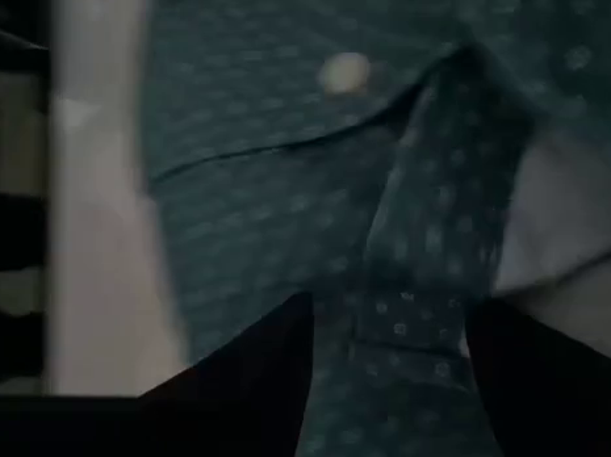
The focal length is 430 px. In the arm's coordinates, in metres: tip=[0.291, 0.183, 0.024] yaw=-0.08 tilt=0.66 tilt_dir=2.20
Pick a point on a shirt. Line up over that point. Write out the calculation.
Shirt: at (418, 296)
Spot straight below the gripper: (397, 309)
Gap right in the picture ≈ 0.006 m
Gap up in the picture ≈ 0.004 m
Picture right, in the arm's axes = (cos(yaw), sin(yaw)) = (cos(-0.08), sin(-0.08)) = (0.997, -0.080)
Picture up, in the arm's axes = (-sin(yaw), cos(yaw)) = (0.080, 0.997)
Move = gap right × picture right + gap up × picture up = 0.006 × (0.997, -0.080) + 0.004 × (0.080, 0.997) = (0.006, 0.004) m
New position = tip + move = (0.291, 0.183) + (0.006, 0.004) = (0.297, 0.187) m
Distance to move = √(0.006² + 0.004²) = 0.007 m
Lined up already (within 0.02 m)? 0.007 < 0.02, so yes
